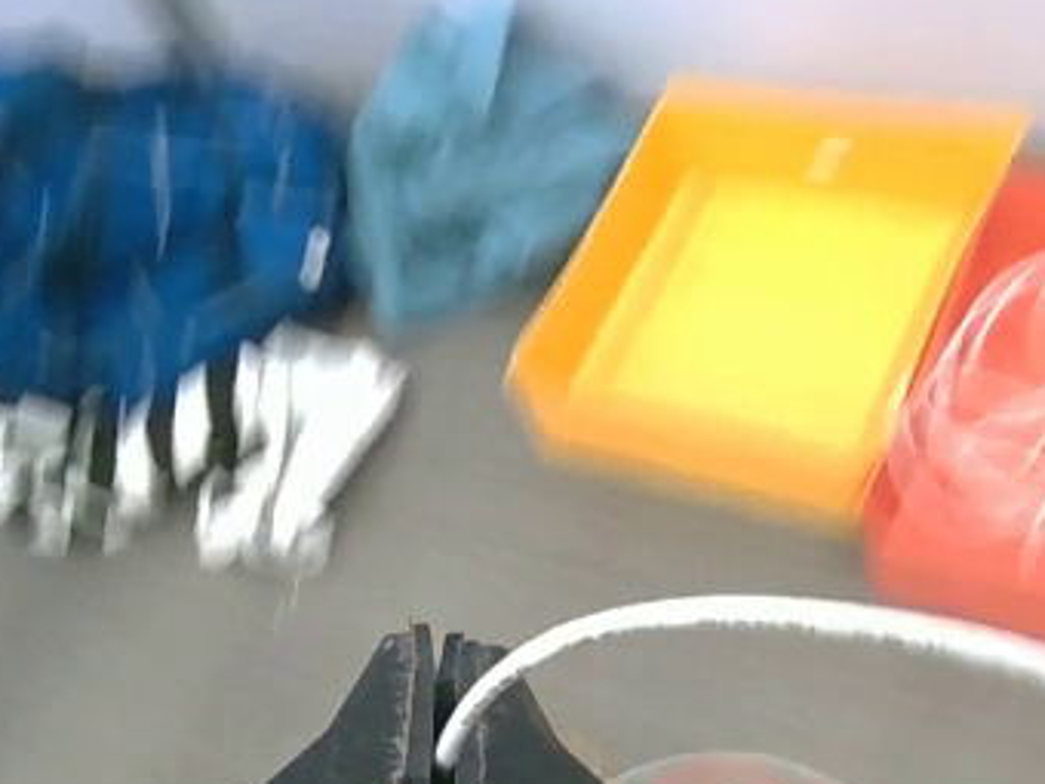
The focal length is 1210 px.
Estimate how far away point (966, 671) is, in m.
0.488
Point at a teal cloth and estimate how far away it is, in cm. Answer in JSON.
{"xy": [487, 149], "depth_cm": 64.3}
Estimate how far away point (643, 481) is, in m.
0.584
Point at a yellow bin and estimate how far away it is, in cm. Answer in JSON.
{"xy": [726, 339], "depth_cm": 61.3}
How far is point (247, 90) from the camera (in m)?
0.682
